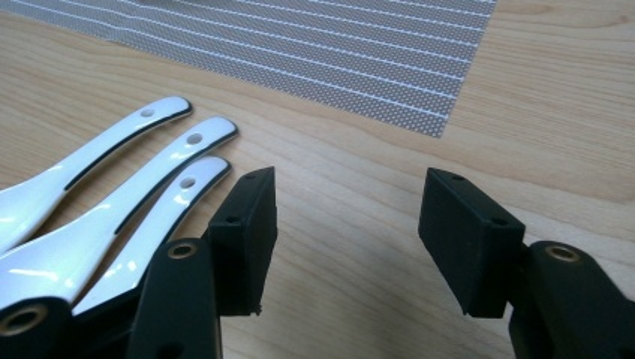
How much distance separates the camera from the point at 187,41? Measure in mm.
Close to 204 mm.
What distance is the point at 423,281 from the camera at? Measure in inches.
I'd say 4.4 in.
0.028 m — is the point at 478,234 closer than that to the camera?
no
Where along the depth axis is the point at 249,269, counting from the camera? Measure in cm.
It's 7.3 cm away.
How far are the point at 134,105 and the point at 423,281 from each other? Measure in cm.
The distance is about 17.4 cm.
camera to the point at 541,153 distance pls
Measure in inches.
The point at 541,153 sits about 5.1 in away.
